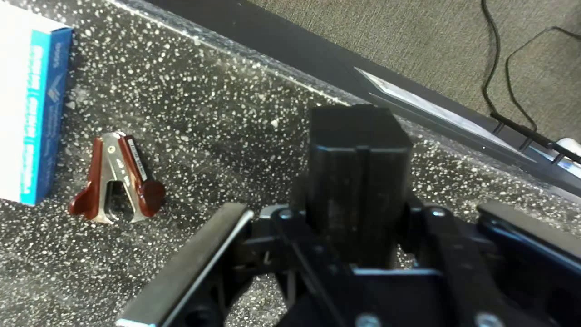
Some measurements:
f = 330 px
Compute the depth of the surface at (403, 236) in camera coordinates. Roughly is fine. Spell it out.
Six inches.
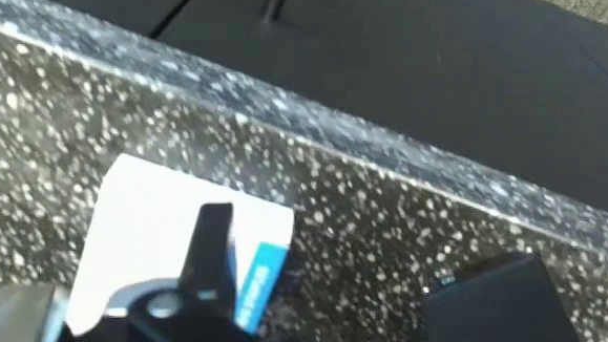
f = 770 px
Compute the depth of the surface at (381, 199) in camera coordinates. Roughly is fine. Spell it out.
Nine inches.
